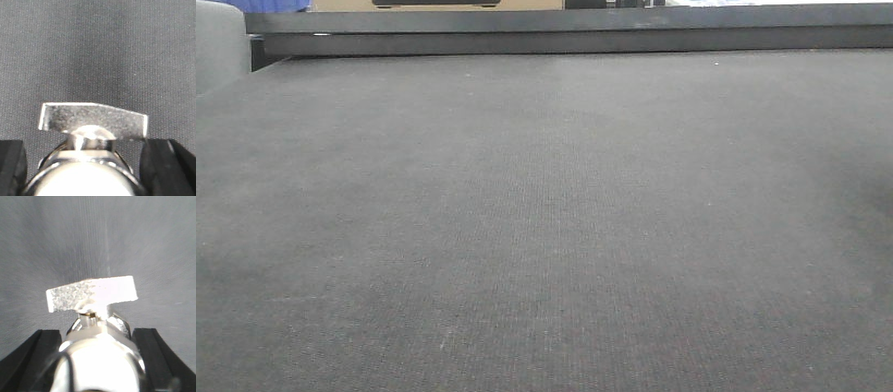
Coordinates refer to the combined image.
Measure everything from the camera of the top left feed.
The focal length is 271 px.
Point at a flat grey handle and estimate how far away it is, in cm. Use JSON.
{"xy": [94, 121], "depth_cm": 10.8}
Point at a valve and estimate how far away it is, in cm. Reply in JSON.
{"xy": [83, 183], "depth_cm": 8.5}
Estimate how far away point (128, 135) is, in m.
0.112
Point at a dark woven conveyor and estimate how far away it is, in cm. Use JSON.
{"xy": [83, 29], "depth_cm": 28.8}
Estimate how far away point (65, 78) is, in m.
0.278
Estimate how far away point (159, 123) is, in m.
0.257
